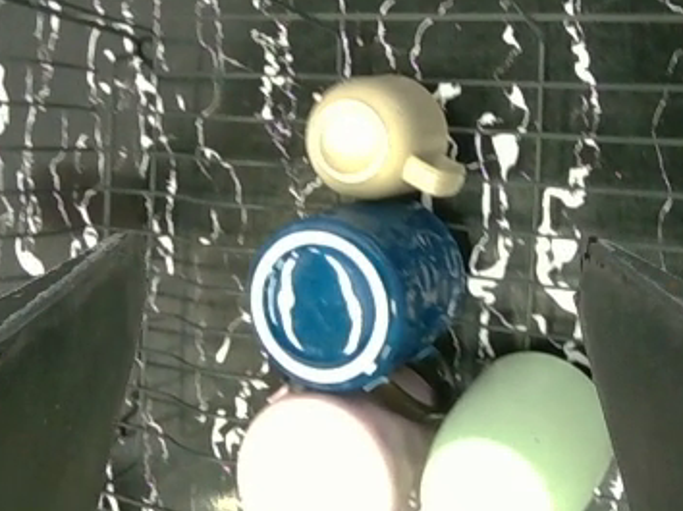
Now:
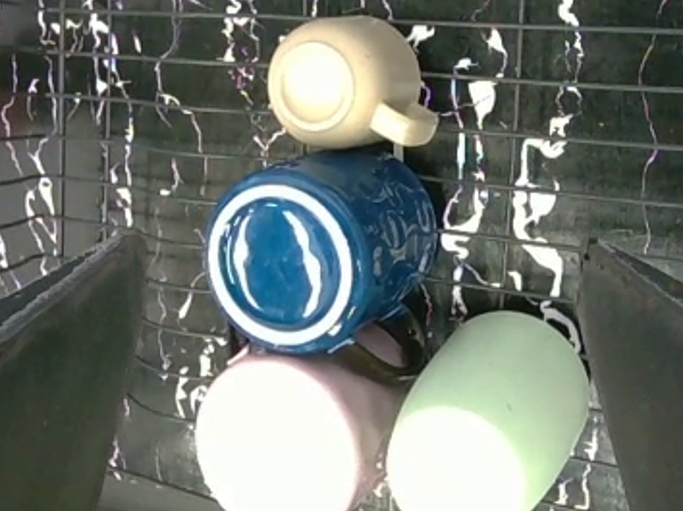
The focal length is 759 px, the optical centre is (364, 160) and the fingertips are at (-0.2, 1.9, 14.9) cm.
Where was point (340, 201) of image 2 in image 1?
[376, 247]
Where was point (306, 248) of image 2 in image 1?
[344, 291]
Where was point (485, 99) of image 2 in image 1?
[508, 152]
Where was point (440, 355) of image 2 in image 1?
[469, 393]
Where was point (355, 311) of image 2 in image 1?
[390, 351]
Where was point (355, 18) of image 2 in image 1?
[386, 77]
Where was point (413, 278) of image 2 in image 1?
[442, 321]
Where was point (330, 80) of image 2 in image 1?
[365, 134]
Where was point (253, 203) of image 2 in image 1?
[296, 249]
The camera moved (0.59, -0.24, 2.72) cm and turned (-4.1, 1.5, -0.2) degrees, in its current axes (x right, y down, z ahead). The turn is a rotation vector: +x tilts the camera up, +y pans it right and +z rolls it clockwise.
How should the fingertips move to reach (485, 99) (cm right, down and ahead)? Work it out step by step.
Match in image 1: (508, 152)
Lens distortion: small
Without the rotation = (508, 152) rotated by (4.1, -1.5, 0.2) degrees = (488, 98)
Disparity in x = 488 - 485 = 3 px, too small to triangulate
Depth by eye ≈ 39.6 cm
Right of the camera = (x - centre x) * depth / focal length = (485 - 364) * 39.6 / 759 = 6.3 cm
Down from the camera = (y - centre y) * depth / focal length = (99 - 160) * 39.6 / 759 = -3.2 cm
From the fingertips = (right, down, depth) - fingertips = (6.3, -3.2, 39.6) - (-0.2, 1.9, 14.9) = (6.5, -5.1, 24.7) cm
Is that point where the fingertips would close? no
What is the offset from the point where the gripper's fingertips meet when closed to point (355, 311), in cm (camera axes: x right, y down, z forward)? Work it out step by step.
Match in image 1: (390, 351)
Lens distortion: small
Without the rotation = (390, 351) rotated by (4.1, -1.5, 0.2) degrees = (369, 294)
Disparity in y = 294 - 311 = -17 px
Pixels from centre = 294 - 160 = 134 px
Depth = (focal length * move down - pixels from centre * move ahead) / disparity = (759 * (-0.24) - 134 * 2.72) / (-17) = (-182.16 - 364.48) / (-17) = -546.64 / (-17) = 32.2 cm
Right of the camera = (x - centre x) * depth / focal length = (355 - 364) * 32.2 / 759 = -0.4 cm
Down from the camera = (y - centre y) * depth / focal length = (311 - 160) * 32.2 / 759 = 6.4 cm
From the fingertips = (right, down, depth) - fingertips = (-0.4, 6.4, 32.2) - (-0.2, 1.9, 14.9) = (-0.2, 4.5, 17.3) cm
Is that point where the fingertips would close? no
